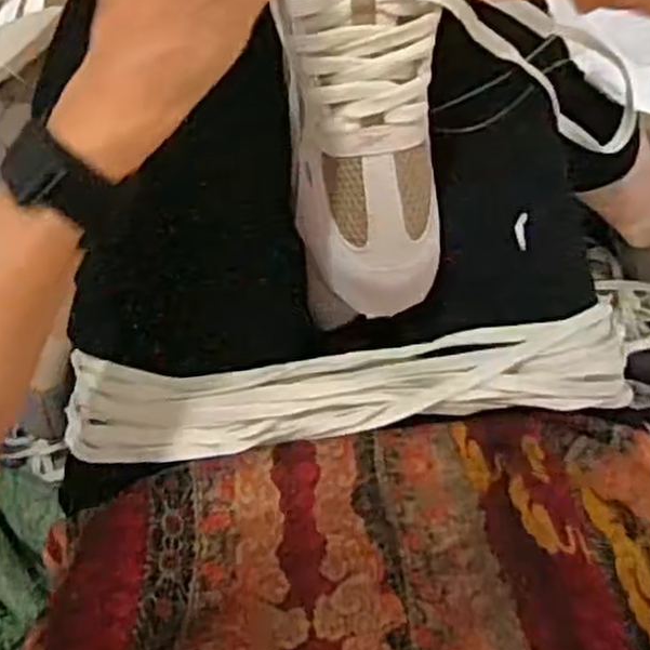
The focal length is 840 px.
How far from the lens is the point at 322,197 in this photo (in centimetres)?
41.6

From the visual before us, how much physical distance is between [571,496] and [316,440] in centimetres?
11.9

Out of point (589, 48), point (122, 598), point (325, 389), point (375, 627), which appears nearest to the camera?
point (375, 627)

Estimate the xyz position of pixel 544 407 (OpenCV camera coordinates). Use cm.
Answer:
(10.7, 4.0, 43.1)

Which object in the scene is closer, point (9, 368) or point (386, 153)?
point (9, 368)

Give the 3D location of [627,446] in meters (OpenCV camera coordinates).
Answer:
(0.151, 0.060, 0.449)

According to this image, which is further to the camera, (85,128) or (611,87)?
(611,87)

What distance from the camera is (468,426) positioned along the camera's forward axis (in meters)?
0.429

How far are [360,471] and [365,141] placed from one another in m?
0.155

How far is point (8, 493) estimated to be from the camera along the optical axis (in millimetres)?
736

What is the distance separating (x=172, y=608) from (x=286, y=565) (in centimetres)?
5.1

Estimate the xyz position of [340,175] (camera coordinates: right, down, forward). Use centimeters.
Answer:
(0.7, -7.2, 40.4)

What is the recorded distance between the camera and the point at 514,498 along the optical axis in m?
0.370

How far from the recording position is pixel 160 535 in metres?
0.363

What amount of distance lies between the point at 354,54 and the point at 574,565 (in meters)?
0.229

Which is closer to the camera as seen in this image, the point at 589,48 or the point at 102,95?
the point at 102,95

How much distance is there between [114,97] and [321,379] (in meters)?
0.195

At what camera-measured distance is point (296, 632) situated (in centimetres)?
30.8

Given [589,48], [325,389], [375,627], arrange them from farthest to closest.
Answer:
[589,48] → [325,389] → [375,627]

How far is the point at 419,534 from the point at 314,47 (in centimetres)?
22.0

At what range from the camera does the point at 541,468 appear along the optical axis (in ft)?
1.247

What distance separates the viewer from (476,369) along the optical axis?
1.425 feet

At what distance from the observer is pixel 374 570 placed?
1.091 ft
